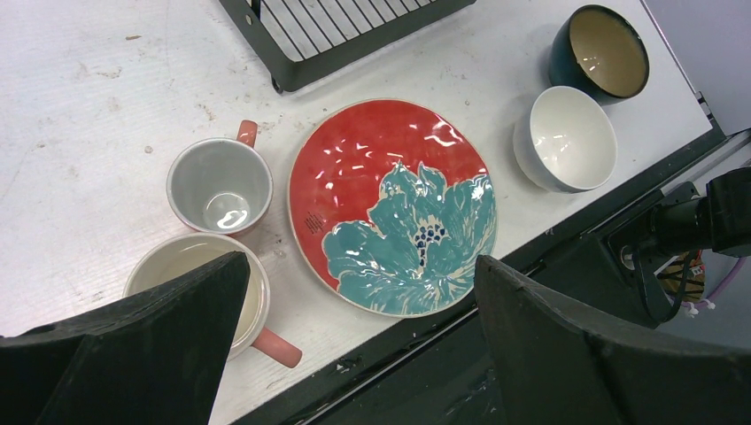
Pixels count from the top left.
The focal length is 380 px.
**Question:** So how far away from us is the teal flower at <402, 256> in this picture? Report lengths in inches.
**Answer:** Roughly 14.7 in.

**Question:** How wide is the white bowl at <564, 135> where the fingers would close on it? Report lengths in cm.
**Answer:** Close to 11.1 cm.

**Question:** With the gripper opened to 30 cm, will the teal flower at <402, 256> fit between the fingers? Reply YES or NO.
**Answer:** YES

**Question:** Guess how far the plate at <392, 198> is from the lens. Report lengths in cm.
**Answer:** Looks like 38.4 cm.

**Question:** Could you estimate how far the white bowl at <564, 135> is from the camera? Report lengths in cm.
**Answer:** Its depth is about 44.6 cm.

